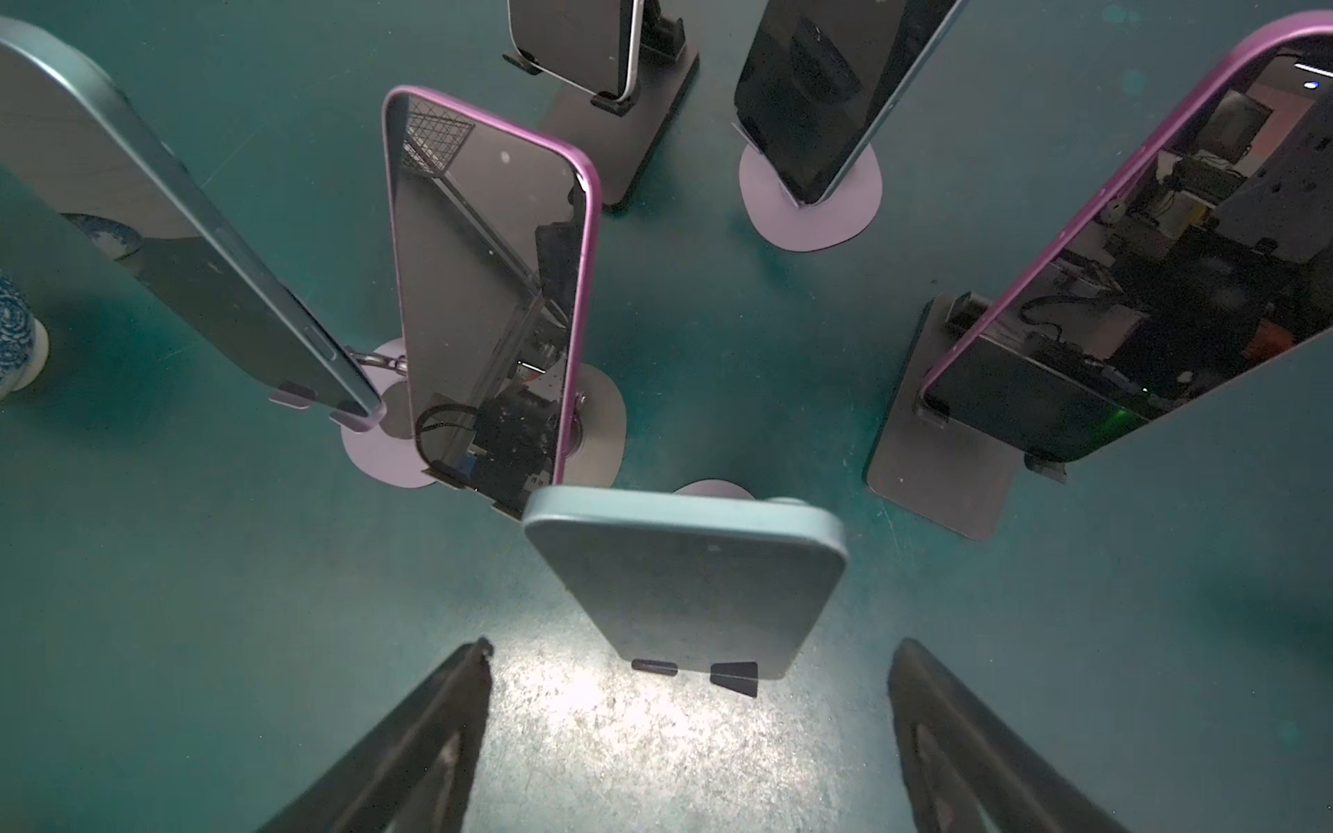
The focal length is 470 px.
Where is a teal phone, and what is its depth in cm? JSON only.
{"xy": [700, 582], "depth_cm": 11.1}
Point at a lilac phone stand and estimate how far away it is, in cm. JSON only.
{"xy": [798, 227], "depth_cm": 28.2}
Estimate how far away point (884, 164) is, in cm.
28.5
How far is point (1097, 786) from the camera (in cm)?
23.3
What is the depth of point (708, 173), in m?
0.292
